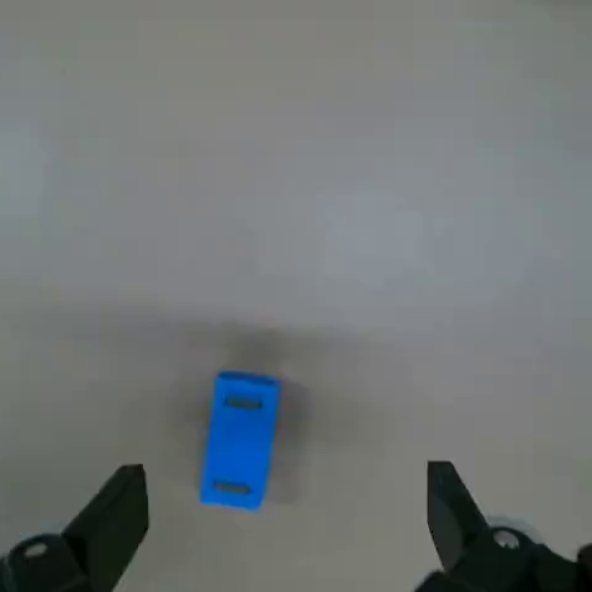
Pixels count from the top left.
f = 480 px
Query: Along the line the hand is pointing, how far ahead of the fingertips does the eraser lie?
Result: about 9.1 inches
